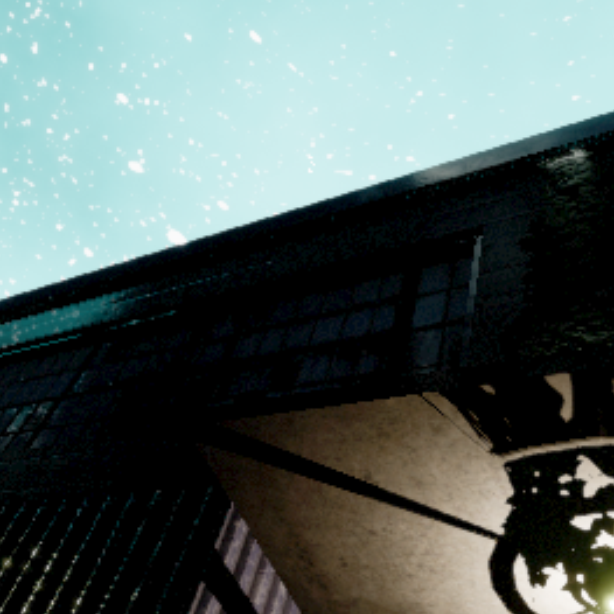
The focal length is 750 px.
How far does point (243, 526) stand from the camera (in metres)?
3.58

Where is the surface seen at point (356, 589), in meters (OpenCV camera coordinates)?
(0.22, 1.40, 3.69)

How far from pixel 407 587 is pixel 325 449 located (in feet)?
3.02

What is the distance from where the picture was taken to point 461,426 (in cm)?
294

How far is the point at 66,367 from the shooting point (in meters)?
5.87

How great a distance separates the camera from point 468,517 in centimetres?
322

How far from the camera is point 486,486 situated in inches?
122

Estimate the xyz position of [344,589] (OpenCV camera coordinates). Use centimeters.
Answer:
(17, 142, 372)

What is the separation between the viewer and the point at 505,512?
315 centimetres

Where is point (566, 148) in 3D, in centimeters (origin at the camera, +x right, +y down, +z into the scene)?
(151, -93, 504)

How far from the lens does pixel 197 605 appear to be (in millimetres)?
3088

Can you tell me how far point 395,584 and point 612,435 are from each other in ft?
4.34

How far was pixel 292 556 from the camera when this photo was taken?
366 centimetres

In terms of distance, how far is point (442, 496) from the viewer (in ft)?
10.4

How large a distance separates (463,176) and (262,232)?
147cm

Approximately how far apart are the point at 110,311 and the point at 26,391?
37.8 inches
